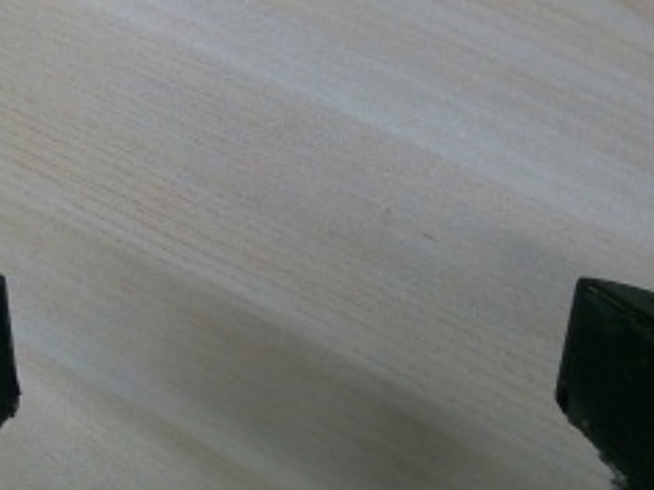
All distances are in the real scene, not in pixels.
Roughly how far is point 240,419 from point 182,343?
0.021 metres

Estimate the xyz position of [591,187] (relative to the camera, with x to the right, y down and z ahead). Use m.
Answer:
(0.059, -0.013, 0.148)

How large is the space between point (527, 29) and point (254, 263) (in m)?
0.086

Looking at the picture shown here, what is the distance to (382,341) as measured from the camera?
5.41 inches

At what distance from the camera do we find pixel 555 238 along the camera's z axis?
0.145 metres

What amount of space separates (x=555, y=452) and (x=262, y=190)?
3.35 inches

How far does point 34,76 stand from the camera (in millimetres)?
144

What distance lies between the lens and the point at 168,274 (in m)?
0.137

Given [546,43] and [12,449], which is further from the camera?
[546,43]

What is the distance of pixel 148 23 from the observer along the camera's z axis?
14.9 centimetres

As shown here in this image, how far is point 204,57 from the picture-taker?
5.82 inches

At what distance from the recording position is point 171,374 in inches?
5.22

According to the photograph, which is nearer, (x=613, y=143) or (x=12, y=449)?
(x=12, y=449)

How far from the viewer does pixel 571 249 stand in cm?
14.4

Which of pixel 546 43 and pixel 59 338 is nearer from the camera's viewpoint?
pixel 59 338

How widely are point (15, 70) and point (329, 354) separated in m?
0.105

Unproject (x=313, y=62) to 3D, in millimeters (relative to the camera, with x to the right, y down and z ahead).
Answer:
(-4, -44, 149)

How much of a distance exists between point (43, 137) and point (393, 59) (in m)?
0.088

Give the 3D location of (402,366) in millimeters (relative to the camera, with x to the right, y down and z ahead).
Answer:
(16, 27, 137)

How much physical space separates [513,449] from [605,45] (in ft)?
0.315

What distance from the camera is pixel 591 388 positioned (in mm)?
92
